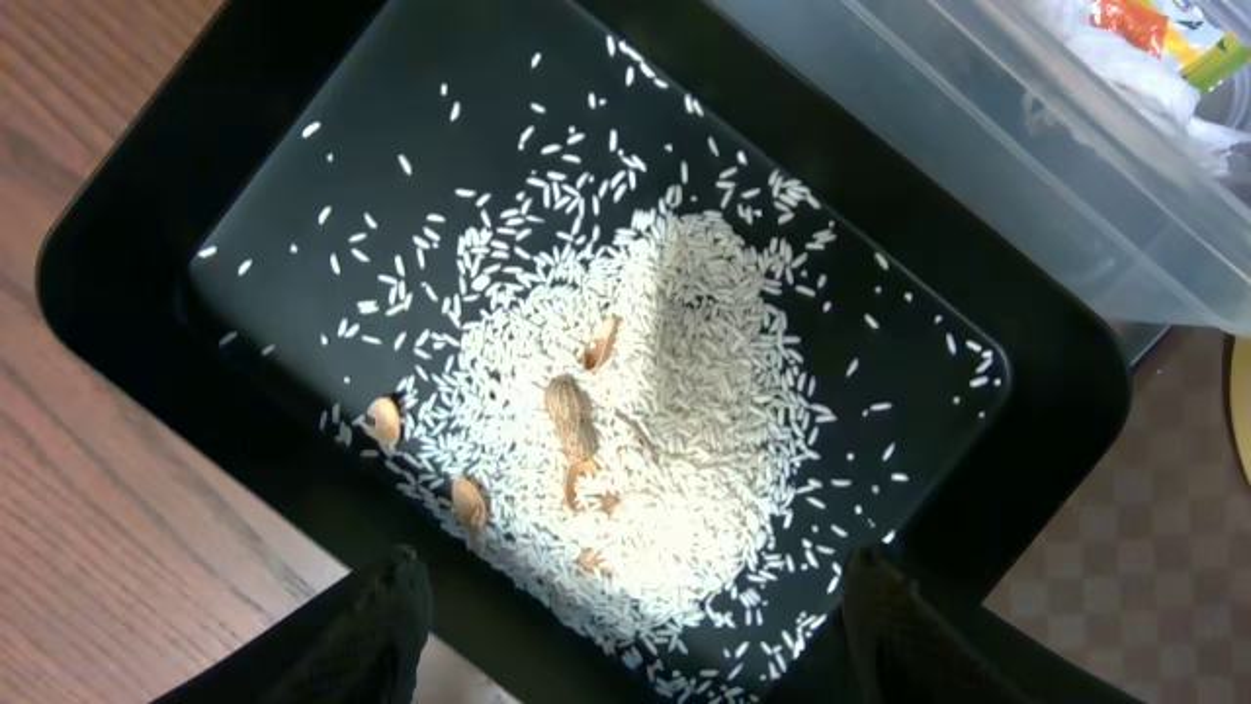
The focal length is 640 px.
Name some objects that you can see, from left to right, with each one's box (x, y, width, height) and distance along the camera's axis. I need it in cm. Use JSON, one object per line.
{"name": "black tray", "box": [39, 0, 1089, 702], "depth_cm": 19.1}
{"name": "black tray", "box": [190, 0, 821, 702], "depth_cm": 21.1}
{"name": "brown shell piece", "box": [364, 397, 39, 49], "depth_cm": 21.3}
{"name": "brown shell piece", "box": [452, 477, 37, 59], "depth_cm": 21.4}
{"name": "brown shell piece", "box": [582, 315, 40, 57], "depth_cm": 21.0}
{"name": "clear plastic container", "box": [712, 0, 539, 334], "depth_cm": 13.6}
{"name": "white plastic bag", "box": [1022, 0, 229, 178], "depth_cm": 16.7}

